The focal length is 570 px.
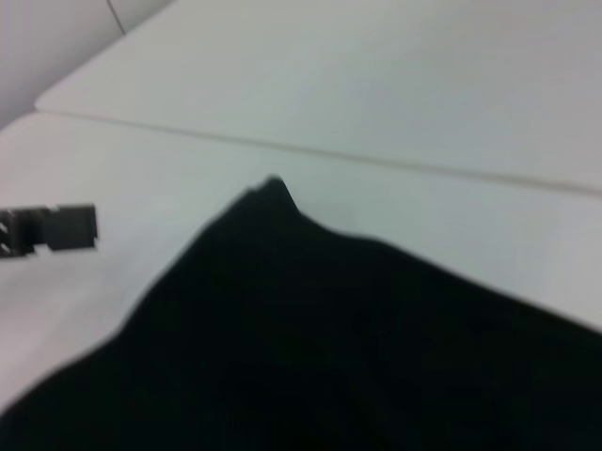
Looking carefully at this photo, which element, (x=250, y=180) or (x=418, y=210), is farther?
(x=250, y=180)

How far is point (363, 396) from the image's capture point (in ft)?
0.845

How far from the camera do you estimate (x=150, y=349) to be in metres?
0.311

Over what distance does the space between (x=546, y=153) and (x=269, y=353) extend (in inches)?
8.12

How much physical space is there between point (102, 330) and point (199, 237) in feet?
0.269

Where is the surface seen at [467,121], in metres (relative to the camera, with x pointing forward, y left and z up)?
(0.397, -0.112, 0.074)

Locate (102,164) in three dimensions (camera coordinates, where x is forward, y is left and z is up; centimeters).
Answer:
(51.0, 18.1, 5.6)

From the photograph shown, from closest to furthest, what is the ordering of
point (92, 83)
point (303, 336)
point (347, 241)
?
point (303, 336), point (347, 241), point (92, 83)

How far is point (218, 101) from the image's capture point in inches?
21.05

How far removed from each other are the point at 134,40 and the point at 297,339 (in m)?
0.578

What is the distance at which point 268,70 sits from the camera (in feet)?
1.819

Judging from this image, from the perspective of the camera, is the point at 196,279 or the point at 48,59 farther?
the point at 48,59

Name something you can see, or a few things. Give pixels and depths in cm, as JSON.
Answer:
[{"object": "shirt", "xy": [357, 339], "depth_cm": 28.1}]

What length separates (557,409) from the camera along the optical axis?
23.0cm

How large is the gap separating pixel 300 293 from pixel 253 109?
241mm

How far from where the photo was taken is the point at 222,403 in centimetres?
27.4

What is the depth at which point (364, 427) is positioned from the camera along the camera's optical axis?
0.808 feet

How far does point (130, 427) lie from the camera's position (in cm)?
27.7
